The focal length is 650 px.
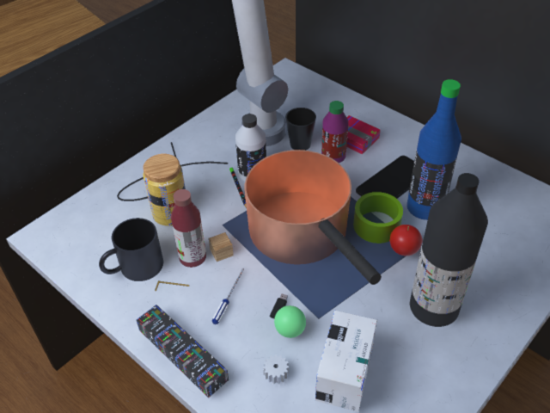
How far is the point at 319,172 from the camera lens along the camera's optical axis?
4.259ft

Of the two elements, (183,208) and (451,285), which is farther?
(183,208)

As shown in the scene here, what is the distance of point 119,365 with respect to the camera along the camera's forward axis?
176.6cm

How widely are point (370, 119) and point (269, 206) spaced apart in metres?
0.372

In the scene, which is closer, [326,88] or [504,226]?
[504,226]

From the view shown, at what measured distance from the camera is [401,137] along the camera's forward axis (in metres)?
1.477

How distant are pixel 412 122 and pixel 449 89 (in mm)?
415

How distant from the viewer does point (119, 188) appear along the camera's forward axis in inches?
54.24

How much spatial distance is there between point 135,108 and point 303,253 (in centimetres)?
58.2

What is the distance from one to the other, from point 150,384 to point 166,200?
696 mm

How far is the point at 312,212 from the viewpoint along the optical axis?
1309 millimetres

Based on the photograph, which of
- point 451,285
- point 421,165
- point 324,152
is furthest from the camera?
point 324,152

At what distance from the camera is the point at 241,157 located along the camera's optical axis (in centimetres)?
134.0

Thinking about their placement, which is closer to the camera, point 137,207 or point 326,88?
point 137,207

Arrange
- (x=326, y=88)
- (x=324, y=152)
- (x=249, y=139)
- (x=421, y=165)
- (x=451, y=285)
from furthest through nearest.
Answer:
(x=326, y=88)
(x=324, y=152)
(x=249, y=139)
(x=421, y=165)
(x=451, y=285)

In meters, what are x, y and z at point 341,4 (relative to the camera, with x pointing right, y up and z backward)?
(0.160, 0.484, -1.549)

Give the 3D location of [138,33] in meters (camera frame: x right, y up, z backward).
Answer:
(-0.296, 0.377, -1.405)

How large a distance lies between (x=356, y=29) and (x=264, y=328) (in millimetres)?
802

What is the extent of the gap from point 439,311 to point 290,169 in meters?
0.414

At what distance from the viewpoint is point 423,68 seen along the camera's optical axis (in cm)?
148.8

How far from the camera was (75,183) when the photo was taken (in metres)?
1.476

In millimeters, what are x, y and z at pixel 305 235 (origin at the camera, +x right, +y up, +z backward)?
(55, -52, -1160)

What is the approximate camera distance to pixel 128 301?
1173mm
